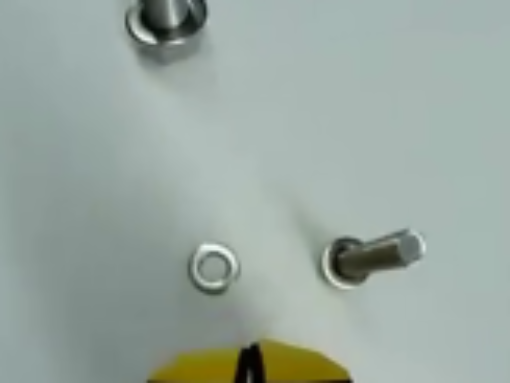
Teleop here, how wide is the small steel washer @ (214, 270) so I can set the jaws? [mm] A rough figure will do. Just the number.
19
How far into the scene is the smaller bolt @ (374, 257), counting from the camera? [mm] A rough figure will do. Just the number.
101
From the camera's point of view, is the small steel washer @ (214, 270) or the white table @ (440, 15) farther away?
white table
